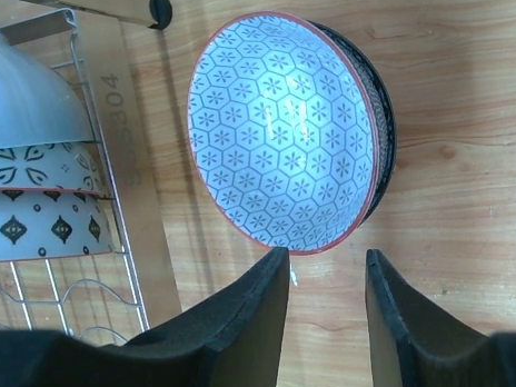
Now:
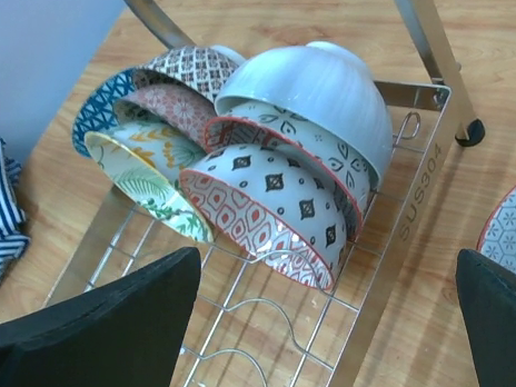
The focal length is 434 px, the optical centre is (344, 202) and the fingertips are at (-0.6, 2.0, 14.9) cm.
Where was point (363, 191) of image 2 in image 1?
[65, 168]
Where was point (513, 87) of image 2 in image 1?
out of view
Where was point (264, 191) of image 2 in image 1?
out of view
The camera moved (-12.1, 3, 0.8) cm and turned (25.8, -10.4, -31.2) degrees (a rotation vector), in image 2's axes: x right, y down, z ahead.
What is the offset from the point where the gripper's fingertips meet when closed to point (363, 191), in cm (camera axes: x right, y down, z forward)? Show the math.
Match in image 1: (65, 168)
Lens distortion: small
Without the rotation = (65, 168) rotated by (-25.8, 10.4, 31.2) degrees = (166, 243)
Parallax in x = 166 - 363 = -197 px
Pixels from centre = 166 - 344 = -178 px
Depth = (focal length * move right - pixels from centre * move ahead) / parallax = (434 * (-12.1) - (-178) * 0.8) / (-197) = (-5251.4 - (-142.4)) / (-197) = -5109 / (-197) = 25.9 cm
Right of the camera = (x - centre x) * depth / focal length = (363 - 344) * 25.9 / 434 = 1.1 cm
Down from the camera = (y - centre y) * depth / focal length = (191 - 202) * 25.9 / 434 = -0.7 cm
Offset = (right, down, depth) - fingertips = (1.1, -0.7, 25.9) - (-0.6, 2.0, 14.9) = (1.7, -2.7, 11.0) cm
Would closing now pinch that exact spot? no
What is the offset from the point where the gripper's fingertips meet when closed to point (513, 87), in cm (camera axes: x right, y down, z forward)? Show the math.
Match in image 1: out of view, so can't triangulate
Estimated depth: about 33.8 cm
Right of the camera = (x - centre x) * depth / focal length = (513 - 344) * 33.8 / 434 = 13.2 cm
Down from the camera = (y - centre y) * depth / focal length = (87 - 202) * 33.8 / 434 = -9.0 cm
Offset = (right, down, depth) - fingertips = (13.2, -9.0, 33.8) - (-0.6, 2.0, 14.9) = (13.8, -11.0, 18.9) cm
Would closing now pinch that exact spot? no
